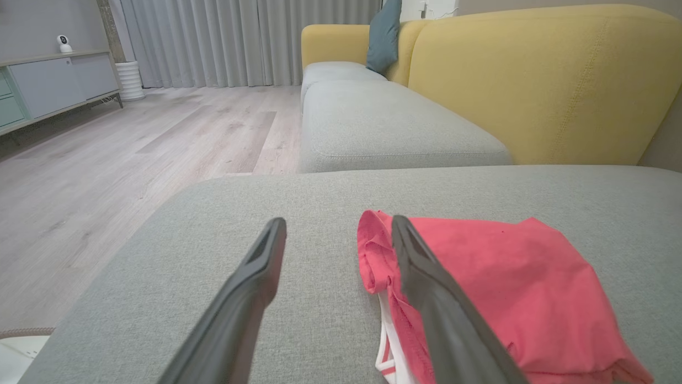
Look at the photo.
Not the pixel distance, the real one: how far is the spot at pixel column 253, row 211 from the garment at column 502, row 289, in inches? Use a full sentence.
The real-world distance between the spot at pixel column 253, row 211 and the garment at column 502, row 289 is approximately 12.1 in.
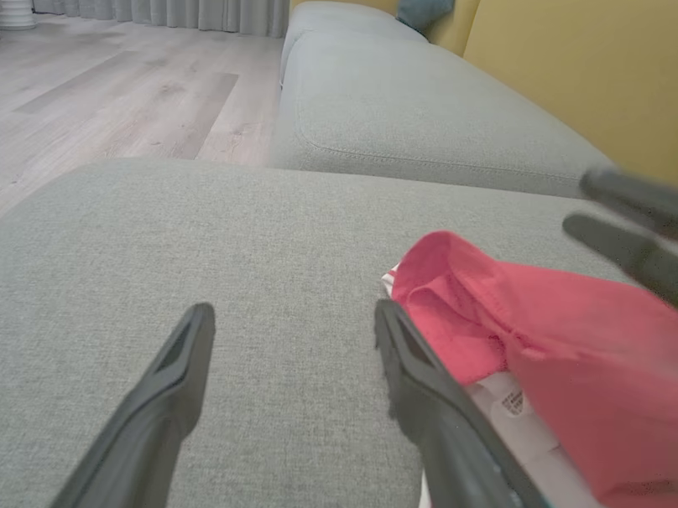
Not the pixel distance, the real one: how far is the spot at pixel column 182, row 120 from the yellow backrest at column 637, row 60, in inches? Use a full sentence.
The real-world distance between the spot at pixel column 182, row 120 and the yellow backrest at column 637, row 60 is approximately 53.8 in.
